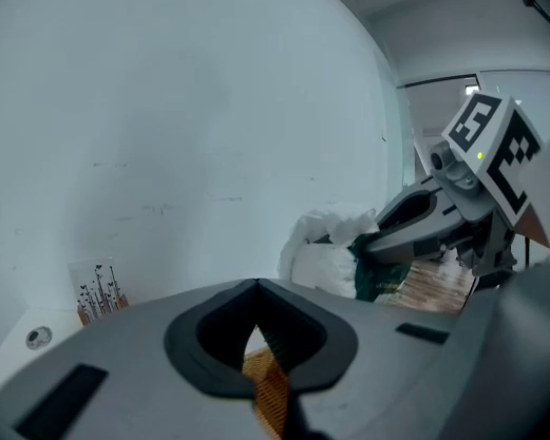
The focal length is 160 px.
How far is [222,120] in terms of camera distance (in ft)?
0.972

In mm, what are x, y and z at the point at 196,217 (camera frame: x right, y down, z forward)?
(-163, -2, 309)

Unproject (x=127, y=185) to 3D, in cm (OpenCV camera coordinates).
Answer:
(-26.9, -5.8, 21.5)

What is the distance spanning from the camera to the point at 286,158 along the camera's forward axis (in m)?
0.422

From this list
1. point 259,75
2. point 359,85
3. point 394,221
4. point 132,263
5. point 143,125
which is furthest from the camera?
point 359,85

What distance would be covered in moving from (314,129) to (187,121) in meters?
0.386

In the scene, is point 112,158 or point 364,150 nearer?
point 112,158

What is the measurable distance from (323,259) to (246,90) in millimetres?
401

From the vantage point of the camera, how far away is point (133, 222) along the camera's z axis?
23.4 cm

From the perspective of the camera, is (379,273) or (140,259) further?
(140,259)

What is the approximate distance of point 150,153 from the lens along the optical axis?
0.229 metres

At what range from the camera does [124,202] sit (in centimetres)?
21.7

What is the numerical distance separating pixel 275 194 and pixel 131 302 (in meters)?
0.428

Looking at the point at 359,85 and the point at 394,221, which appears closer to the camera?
the point at 394,221

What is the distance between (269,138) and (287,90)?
177 millimetres

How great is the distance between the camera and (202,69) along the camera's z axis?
235 mm

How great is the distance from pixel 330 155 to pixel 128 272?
0.675 meters

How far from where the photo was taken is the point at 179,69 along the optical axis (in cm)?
20.8

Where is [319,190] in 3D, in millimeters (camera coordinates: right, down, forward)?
(151, -98, 527)

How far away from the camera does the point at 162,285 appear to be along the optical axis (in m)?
0.284

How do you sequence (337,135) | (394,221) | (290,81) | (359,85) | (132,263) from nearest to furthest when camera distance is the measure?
(394,221) < (132,263) < (290,81) < (337,135) < (359,85)

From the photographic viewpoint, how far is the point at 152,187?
245 mm

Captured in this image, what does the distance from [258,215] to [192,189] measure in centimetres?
17.2
